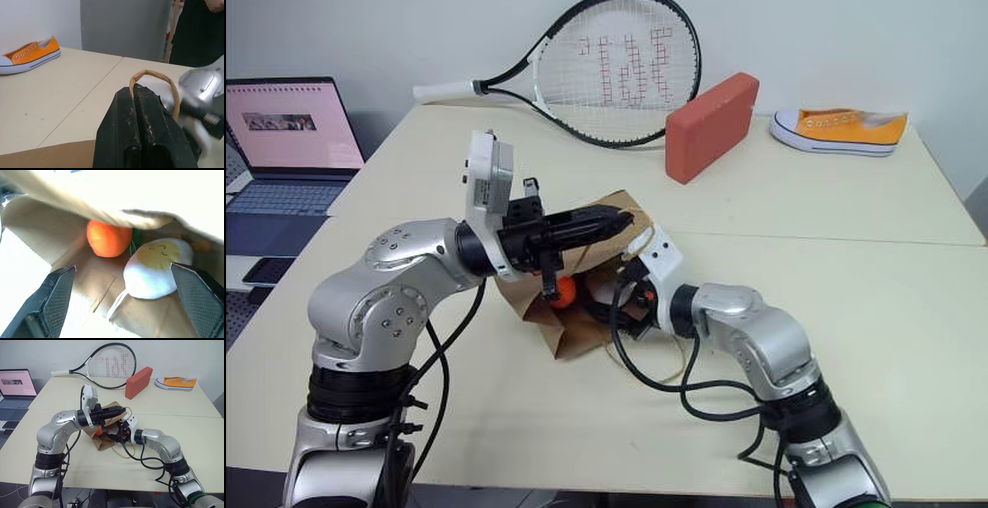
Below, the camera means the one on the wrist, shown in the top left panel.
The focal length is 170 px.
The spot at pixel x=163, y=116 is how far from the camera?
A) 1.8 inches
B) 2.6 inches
B
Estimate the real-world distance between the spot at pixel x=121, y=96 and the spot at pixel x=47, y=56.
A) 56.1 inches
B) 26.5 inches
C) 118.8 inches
B
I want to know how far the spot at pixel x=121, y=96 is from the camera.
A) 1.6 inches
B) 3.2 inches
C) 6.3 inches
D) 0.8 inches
B
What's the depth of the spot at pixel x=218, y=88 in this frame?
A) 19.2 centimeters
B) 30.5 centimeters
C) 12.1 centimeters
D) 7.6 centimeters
A
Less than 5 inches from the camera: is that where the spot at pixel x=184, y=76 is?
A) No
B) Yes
A
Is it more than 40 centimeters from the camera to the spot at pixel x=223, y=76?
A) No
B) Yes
A
